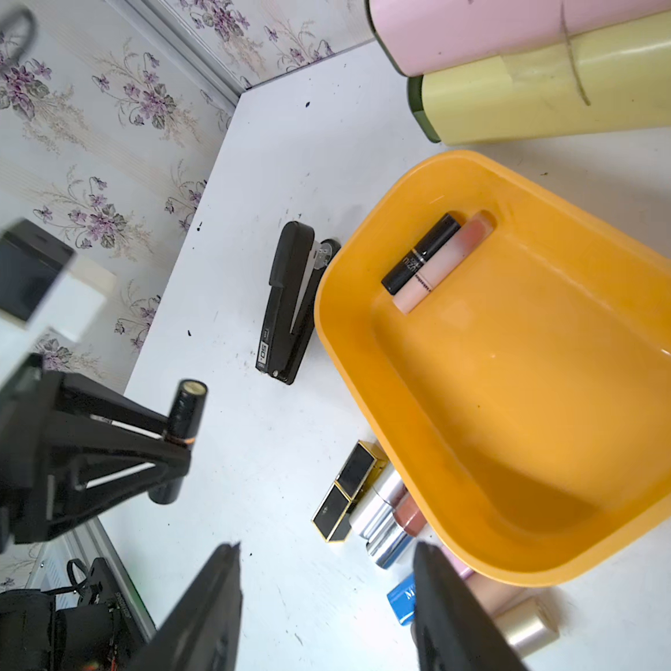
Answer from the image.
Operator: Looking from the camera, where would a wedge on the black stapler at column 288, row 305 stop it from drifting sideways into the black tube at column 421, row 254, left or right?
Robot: right
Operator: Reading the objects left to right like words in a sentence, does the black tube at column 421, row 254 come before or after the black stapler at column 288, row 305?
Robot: after
